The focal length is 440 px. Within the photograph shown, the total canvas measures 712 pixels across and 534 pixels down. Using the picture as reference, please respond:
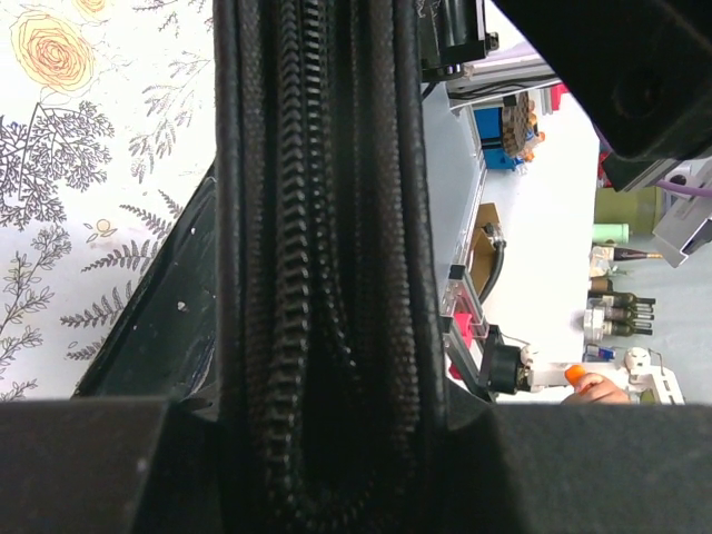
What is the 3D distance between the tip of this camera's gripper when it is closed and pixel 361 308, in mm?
78

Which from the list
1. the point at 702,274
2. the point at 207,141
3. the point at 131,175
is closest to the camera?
the point at 131,175

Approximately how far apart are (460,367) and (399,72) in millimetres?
825

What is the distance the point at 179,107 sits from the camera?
0.935 feet

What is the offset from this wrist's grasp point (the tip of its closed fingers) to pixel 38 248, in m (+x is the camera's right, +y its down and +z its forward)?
(-0.156, -0.029, 0.070)

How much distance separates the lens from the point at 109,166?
9.75 inches

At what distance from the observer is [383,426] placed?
0.068m

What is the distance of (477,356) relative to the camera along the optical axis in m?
0.929

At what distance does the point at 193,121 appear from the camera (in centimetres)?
29.6

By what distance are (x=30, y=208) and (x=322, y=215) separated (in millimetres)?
211

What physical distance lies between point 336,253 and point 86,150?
22.5 cm

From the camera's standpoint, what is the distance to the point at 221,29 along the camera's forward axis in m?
0.074

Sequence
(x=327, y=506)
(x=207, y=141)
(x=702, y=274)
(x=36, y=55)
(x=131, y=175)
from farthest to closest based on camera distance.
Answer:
(x=702, y=274), (x=207, y=141), (x=131, y=175), (x=36, y=55), (x=327, y=506)

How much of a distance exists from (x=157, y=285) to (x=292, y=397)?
0.246 m

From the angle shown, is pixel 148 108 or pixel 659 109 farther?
pixel 148 108

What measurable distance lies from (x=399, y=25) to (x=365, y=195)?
3.1 cm

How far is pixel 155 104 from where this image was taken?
0.885 feet

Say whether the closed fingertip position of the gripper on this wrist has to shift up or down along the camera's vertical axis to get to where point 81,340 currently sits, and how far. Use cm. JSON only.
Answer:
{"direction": "down", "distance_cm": 2.1}

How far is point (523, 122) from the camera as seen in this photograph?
186.4 cm

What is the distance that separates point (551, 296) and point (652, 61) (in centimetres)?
249.8

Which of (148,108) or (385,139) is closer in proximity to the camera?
(385,139)

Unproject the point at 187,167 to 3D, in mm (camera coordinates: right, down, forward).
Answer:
(-108, -70, 294)

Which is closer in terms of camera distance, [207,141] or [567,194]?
[207,141]

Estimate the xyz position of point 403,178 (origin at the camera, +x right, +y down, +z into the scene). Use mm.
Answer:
(9, -15, 72)

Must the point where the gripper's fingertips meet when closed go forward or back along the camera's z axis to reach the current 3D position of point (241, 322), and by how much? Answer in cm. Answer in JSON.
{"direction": "back", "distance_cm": 8.0}

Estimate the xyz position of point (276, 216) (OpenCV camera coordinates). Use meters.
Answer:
(-0.012, -0.009, 0.071)

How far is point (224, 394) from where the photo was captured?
6.7cm
